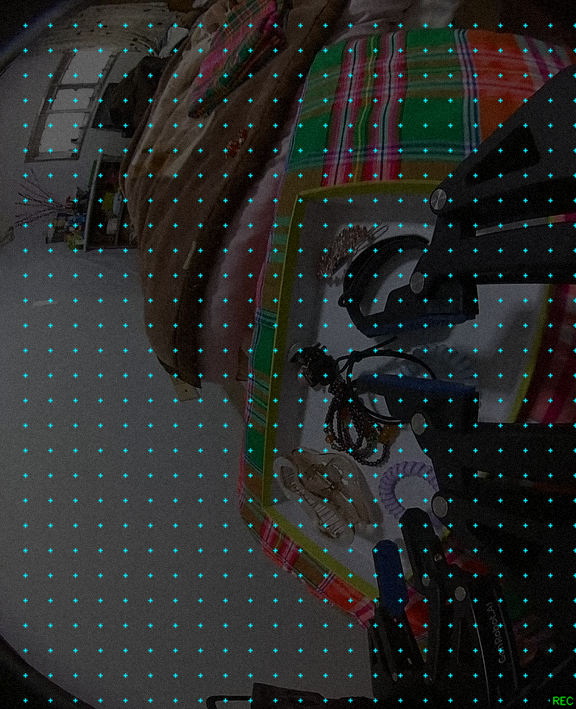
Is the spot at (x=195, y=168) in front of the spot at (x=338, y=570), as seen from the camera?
nope

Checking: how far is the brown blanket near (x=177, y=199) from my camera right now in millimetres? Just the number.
356

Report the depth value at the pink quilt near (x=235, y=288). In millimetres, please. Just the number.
327

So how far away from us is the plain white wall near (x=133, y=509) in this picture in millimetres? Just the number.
645

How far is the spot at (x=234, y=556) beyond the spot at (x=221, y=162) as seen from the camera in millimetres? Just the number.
352

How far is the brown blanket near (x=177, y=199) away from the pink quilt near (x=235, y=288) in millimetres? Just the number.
206

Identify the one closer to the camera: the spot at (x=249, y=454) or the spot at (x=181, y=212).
spot at (x=249, y=454)

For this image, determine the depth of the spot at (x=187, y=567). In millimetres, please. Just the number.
586

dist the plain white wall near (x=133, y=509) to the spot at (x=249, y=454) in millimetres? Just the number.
688

